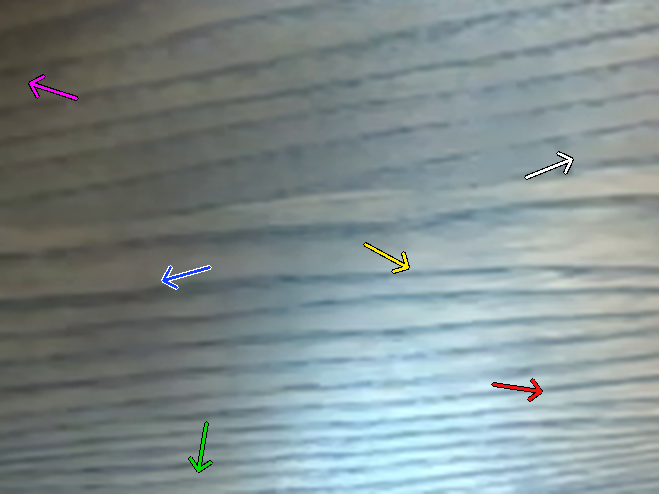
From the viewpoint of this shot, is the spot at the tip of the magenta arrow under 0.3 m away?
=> yes
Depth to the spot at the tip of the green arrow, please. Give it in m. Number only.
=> 0.210
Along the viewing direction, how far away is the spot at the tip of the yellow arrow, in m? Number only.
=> 0.195
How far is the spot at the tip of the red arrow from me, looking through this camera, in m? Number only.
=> 0.209
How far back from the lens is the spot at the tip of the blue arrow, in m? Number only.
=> 0.192
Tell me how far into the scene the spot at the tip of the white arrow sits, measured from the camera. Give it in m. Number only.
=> 0.188
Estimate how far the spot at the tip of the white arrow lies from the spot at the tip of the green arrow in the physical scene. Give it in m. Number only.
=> 0.095
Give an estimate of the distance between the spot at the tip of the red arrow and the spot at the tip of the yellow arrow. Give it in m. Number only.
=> 0.041
